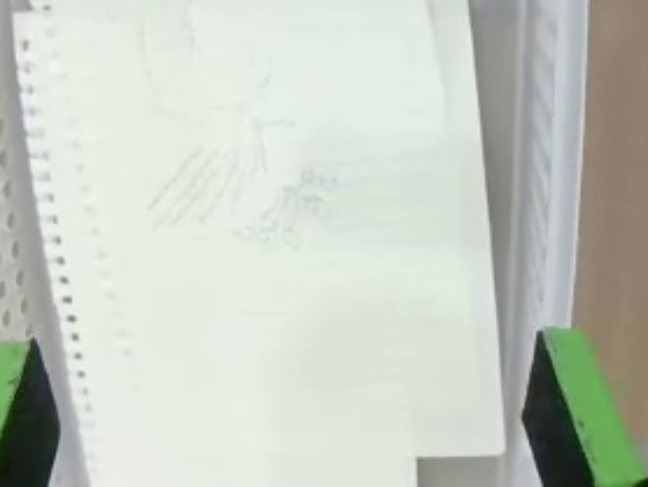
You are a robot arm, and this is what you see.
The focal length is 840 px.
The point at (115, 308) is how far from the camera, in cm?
31.7 centimeters
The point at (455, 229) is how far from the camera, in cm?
27.4 centimeters
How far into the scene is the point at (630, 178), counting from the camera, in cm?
26.2 centimeters
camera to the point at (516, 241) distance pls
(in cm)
27.2 centimeters
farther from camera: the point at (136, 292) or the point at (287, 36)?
The point at (136, 292)
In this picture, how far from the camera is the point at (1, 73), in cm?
29.2 centimeters
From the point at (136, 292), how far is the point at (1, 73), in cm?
9.6 centimeters
